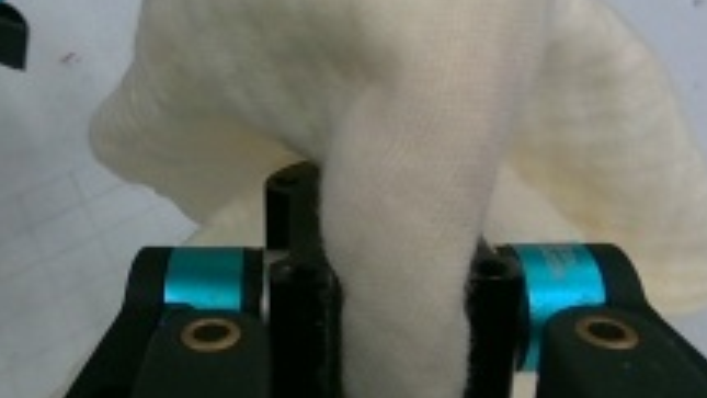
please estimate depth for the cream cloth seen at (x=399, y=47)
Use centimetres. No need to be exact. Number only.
8
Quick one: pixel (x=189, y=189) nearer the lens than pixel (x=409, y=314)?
No
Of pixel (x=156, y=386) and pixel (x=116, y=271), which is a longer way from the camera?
pixel (x=116, y=271)
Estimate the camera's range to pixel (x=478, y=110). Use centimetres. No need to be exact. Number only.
8
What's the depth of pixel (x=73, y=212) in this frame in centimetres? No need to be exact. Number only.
29
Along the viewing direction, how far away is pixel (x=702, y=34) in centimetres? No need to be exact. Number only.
33
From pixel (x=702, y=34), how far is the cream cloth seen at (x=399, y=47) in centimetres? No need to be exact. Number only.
30
